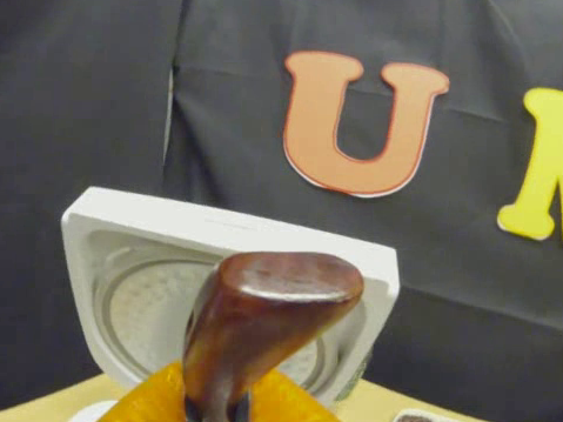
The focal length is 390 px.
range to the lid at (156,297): 22.5 cm
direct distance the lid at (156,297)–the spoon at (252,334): 16.7 cm
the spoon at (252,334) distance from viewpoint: 7.8 cm
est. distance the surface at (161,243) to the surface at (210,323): 13.9 cm
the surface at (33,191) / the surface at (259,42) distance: 68.2 cm
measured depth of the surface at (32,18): 66.5 cm
